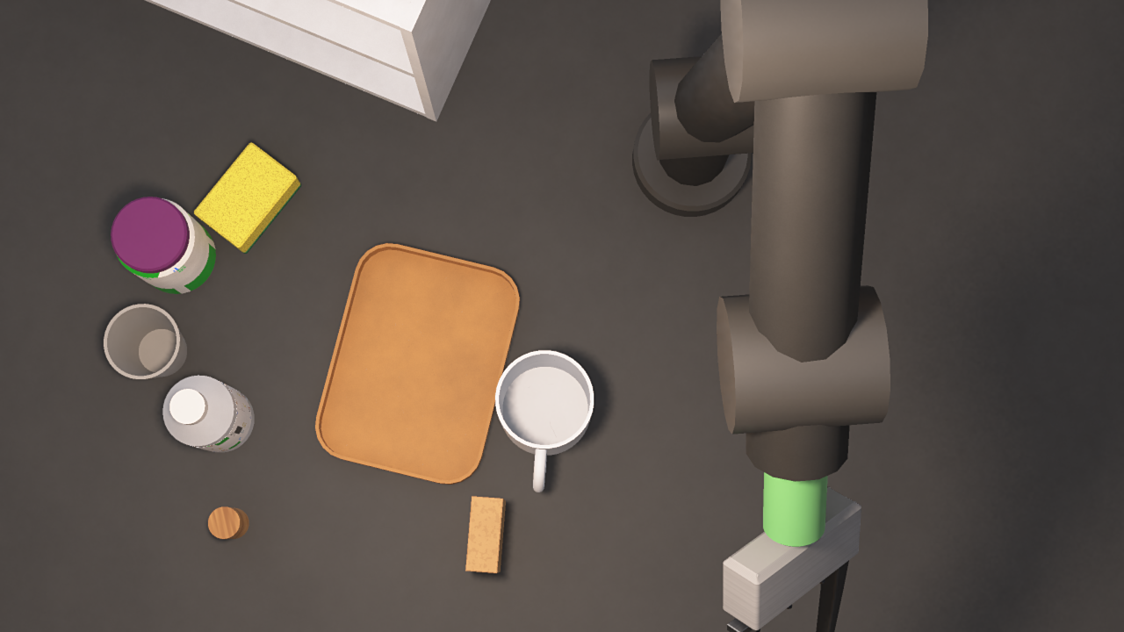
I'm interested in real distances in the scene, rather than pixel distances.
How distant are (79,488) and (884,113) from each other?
2.769 feet

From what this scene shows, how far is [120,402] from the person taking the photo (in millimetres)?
1530

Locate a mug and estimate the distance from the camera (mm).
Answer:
(544, 405), 1528 mm

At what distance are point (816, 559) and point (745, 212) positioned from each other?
54.6 cm

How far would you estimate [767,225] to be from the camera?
35.68 inches

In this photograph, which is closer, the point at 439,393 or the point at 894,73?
the point at 894,73

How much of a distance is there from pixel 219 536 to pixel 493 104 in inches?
19.01

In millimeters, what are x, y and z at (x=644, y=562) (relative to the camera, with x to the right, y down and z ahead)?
(76, 229, 1511)

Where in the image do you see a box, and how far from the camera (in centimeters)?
[486,535], 143.4 centimeters

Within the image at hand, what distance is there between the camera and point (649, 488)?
1.521m

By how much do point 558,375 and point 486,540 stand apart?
18.4 cm

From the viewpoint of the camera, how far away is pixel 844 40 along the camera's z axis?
804 millimetres

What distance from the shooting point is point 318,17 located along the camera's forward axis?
143.6 centimetres

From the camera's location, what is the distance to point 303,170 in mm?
1563

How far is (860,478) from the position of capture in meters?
1.523

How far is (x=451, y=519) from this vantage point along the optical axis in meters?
1.516

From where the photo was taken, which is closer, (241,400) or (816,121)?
(816,121)

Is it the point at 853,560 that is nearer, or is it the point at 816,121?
the point at 816,121

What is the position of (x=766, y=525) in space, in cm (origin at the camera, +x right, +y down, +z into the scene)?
(13.4, 13.7, 106.4)
